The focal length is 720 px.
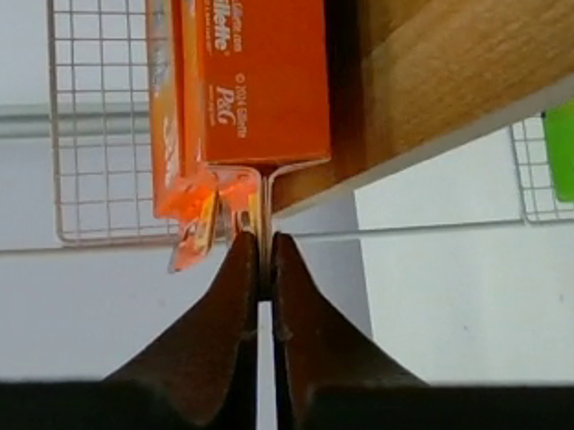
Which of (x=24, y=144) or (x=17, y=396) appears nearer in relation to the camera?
(x=17, y=396)

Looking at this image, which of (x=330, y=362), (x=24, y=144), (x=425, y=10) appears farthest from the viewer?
(x=24, y=144)

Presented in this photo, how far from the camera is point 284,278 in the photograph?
4.52 inches

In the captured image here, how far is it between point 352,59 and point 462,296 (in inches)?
19.03

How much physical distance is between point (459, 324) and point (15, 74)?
1.468 ft

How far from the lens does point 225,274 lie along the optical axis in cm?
11.9

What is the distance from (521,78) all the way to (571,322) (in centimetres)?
42.1

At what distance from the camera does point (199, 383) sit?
7.7 cm

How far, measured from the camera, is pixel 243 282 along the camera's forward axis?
11.3 cm

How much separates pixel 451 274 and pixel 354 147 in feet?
1.591

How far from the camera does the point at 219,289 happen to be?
0.367 ft

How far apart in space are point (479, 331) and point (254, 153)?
48.7 cm

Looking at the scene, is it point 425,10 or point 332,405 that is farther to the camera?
point 425,10

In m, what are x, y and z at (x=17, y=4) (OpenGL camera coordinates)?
(-0.194, 0.151, -0.501)

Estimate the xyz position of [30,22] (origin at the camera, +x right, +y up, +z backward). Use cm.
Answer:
(-19.6, 14.6, -53.2)

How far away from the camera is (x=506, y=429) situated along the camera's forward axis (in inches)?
1.32

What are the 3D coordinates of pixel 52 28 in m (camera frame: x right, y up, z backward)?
(-0.106, 0.085, -0.317)

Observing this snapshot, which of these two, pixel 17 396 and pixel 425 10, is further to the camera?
pixel 425 10

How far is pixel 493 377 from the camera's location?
56.6 centimetres

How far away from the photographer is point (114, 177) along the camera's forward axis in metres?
0.779

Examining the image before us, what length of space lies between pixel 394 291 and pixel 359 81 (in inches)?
23.41

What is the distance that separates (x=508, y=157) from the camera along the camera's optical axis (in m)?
0.522

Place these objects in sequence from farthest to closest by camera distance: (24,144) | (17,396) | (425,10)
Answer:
1. (24,144)
2. (425,10)
3. (17,396)
